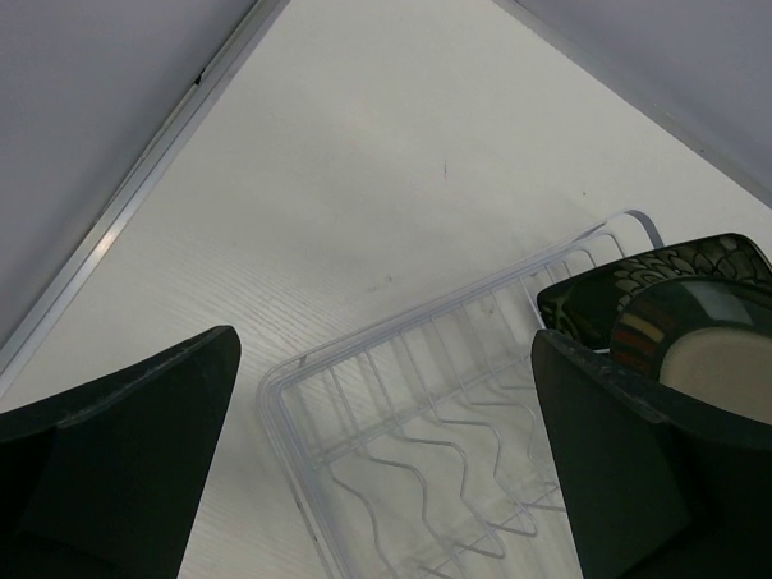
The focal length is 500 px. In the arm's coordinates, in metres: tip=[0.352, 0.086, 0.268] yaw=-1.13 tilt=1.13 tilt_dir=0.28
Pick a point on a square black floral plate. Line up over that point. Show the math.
Square black floral plate: pixel (635, 281)
Going straight down, the gripper lands at: (292, 371)
Offset right in the picture ~ 0.208 m
Offset up in the picture ~ 0.058 m
Picture right, in the arm's axes = (cos(yaw), sin(yaw)) = (cos(-1.13), sin(-1.13)) = (0.427, -0.904)
Picture up, in the arm's axes = (-sin(yaw), cos(yaw)) = (0.904, 0.427)
Move = offset right * picture right + offset up * picture up = 0.208 * (0.427, -0.904) + 0.058 * (0.904, 0.427) = (0.141, -0.163) m
Goal = tip + move = (0.352, 0.086) + (0.141, -0.163) = (0.493, -0.077) m
Distance to move = sqrt(0.141**2 + (-0.163)**2) = 0.216 m
Lined up before the move (within 0.02 m)? 0.216 >= 0.02, so no
